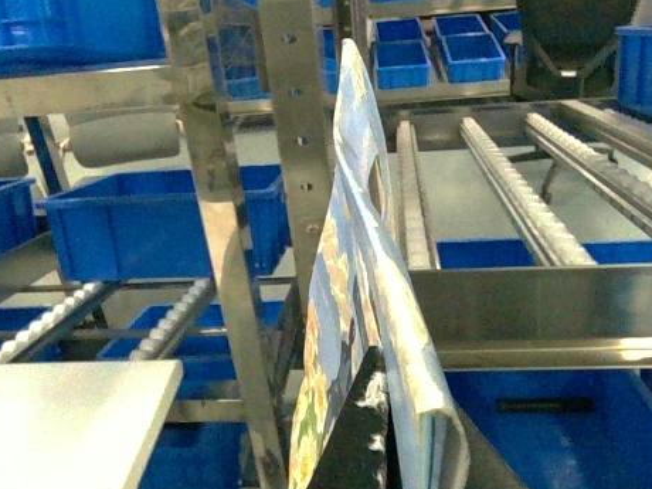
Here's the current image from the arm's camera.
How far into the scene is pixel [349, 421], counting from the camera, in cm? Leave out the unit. 7.5
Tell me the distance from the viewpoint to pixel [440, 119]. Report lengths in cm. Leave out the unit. 129.8
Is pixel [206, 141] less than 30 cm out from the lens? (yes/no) No
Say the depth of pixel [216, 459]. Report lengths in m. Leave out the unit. 0.937
